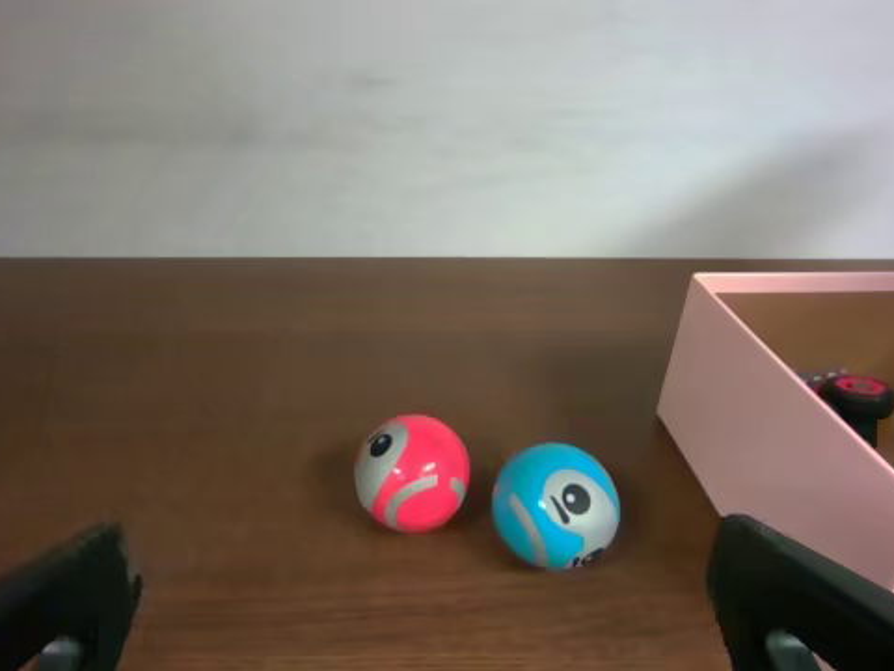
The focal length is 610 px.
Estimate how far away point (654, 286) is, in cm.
57.7
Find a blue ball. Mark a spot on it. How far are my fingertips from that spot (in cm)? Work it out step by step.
Where the fingertips would meet: at (423, 550), depth ≈ 9.5 cm
Blue ball: at (557, 504), depth ≈ 26.8 cm
Forward = object depth - fingertip depth = 26.8 - 9.5 = 17.3 cm
Right of the fingertips ≈ 5.8 cm
Down from the fingertips ≈ 4.0 cm
Straight-line distance = √(forward² + right² + down²) = √(17.3² + 5.8² + 4.0²) = 18.7 cm
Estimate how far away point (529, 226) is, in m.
0.62
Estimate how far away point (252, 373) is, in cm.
43.6
